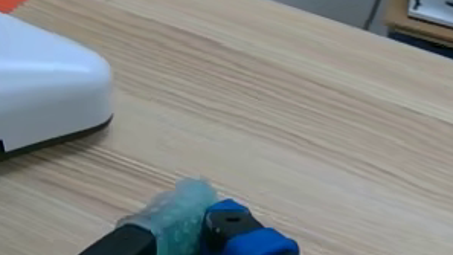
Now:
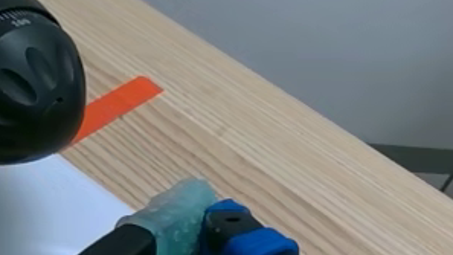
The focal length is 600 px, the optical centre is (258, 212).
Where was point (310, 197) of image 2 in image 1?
[195, 30]
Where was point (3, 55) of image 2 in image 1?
out of view
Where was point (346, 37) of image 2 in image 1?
out of view
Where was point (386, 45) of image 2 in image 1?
out of view
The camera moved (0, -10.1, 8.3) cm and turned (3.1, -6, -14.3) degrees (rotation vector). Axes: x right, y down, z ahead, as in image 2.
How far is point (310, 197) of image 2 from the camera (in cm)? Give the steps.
Same point in image 1: (195, 30)
Lens distortion: small
Without the rotation = (195, 30) rotated by (-3.1, 6, 14.3) degrees = (300, 63)
Disparity in y = 63 - 197 = -134 px
Pixels from centre = 63 - 212 = -149 px
Depth = (focal length * move down - pixels from centre * move ahead) / disparity = (600 * (-10.1) - (-149) * 8.3) / (-134) = (-6060 - (-1236.7)) / (-134) = -4823.3 / (-134) = 36.0 cm
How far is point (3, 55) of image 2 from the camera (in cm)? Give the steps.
Same point in image 1: out of view, so can't triangulate
Depth ≈ 16.2 cm
